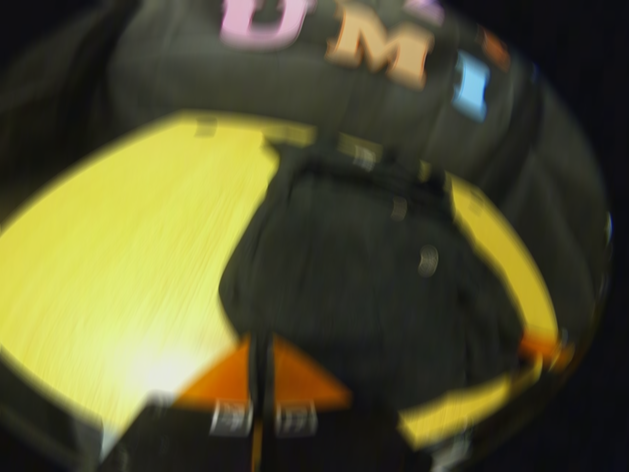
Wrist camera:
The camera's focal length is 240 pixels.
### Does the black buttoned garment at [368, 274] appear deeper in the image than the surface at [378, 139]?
no

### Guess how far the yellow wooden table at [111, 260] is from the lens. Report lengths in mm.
143 mm.

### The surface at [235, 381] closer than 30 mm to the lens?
no

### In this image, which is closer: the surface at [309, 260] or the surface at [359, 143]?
The nearer one is the surface at [309, 260].

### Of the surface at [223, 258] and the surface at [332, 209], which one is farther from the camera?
The surface at [332, 209] is the farther one.

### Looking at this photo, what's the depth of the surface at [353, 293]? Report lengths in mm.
About 196 mm from the camera.

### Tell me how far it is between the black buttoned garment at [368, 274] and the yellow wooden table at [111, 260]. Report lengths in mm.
About 242 mm apart.

